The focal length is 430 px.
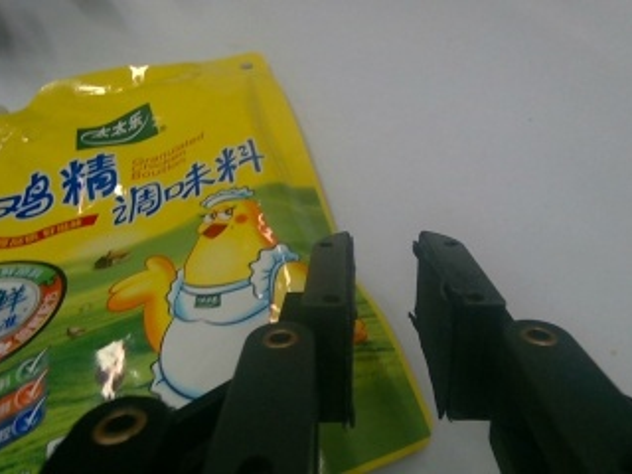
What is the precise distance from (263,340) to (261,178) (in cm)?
9.5

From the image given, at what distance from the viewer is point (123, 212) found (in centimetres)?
16.1

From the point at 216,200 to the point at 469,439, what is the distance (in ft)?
0.368

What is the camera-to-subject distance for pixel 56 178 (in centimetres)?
17.3

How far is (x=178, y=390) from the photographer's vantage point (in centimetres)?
11.4

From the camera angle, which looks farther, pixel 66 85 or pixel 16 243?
pixel 66 85

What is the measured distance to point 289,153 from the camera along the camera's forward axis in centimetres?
17.5

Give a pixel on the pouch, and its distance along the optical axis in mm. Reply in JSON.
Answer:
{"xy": [127, 297], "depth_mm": 133}

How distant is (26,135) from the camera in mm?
188

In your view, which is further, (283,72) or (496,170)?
(283,72)

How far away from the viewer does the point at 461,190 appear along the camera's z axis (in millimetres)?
176

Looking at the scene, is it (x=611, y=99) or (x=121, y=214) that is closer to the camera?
(x=121, y=214)

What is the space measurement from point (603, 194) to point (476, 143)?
0.057 metres

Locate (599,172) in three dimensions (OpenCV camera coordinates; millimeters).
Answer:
(122, -28, 176)

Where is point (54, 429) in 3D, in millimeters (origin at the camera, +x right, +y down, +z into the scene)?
(-66, 49, 114)

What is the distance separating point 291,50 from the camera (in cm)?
24.1

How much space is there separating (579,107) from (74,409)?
0.235m

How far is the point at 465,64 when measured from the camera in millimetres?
224
